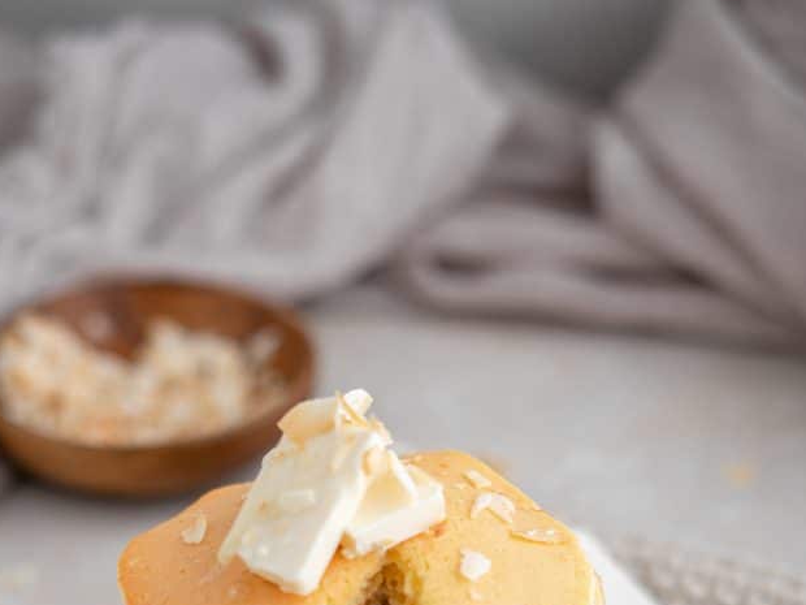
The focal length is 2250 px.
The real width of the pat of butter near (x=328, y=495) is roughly 1.2 inches.
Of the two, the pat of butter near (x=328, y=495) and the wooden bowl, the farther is the wooden bowl.
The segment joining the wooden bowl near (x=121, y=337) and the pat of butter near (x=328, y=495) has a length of 10.4 inches.
